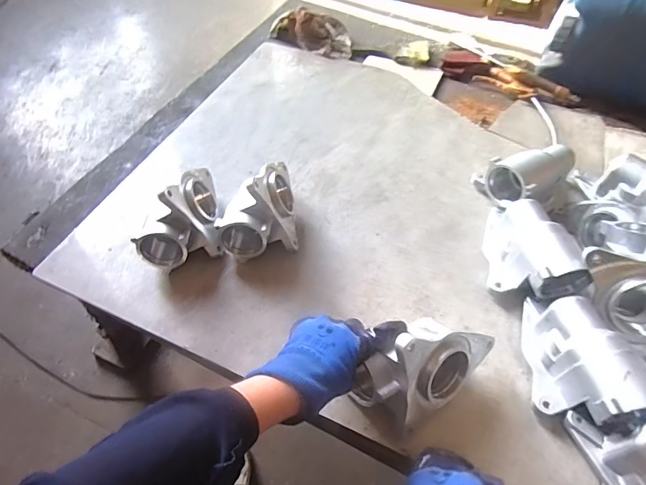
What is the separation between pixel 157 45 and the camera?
161.1cm

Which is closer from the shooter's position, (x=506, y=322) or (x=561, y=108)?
(x=506, y=322)

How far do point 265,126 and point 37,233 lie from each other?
0.45 m

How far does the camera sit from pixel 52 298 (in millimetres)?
978

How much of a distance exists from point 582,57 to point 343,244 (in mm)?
643

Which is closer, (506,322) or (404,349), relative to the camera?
(404,349)

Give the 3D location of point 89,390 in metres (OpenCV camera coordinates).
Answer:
(-0.549, 0.348, 0.913)

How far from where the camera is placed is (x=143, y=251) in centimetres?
56.1

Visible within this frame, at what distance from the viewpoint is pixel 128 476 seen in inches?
10.29

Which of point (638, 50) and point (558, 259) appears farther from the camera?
point (638, 50)

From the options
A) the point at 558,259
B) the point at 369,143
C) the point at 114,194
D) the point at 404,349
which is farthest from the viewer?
the point at 369,143

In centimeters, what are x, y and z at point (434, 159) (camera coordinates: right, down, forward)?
(20.7, -15.7, 79.7)

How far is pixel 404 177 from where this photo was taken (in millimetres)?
762

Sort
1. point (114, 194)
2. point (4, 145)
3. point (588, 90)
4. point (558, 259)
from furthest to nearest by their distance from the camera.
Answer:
point (4, 145) > point (588, 90) > point (114, 194) > point (558, 259)

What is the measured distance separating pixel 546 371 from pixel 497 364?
0.06m

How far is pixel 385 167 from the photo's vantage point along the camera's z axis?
2.542 ft

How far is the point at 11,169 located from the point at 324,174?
41.39 inches

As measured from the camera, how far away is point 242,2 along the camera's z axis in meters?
1.94

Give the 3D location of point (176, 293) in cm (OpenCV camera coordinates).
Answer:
(-21.5, 7.5, 58.2)

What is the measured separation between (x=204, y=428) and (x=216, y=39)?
6.023 feet

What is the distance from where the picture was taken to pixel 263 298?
59.0cm

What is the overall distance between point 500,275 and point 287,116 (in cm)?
49.8

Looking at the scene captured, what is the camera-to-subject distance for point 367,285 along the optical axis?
0.61 meters
